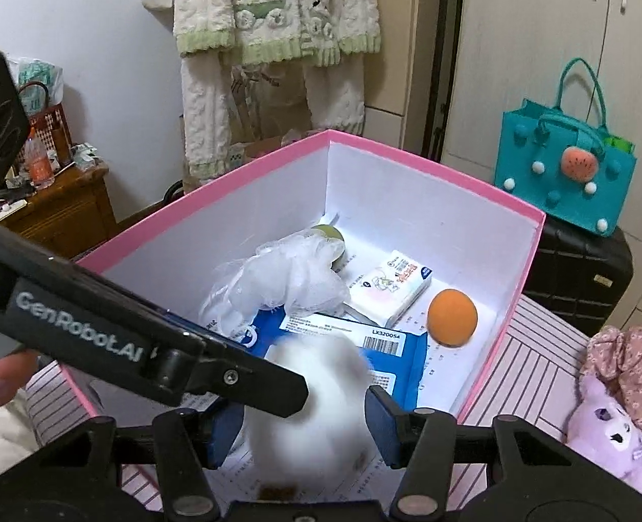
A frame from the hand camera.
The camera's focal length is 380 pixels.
> Camera distance of the striped cloth at (540,344)? Give it in m.
About 0.285 m.
> Relative to the camera, is the orange ball at (453,317) farther off than the teal felt bag at (566,160)? (Y/N)
N.
> How far is the orange ball at (453,317) from the striped cloth at (540,344)? Give it in m.
About 0.098 m.
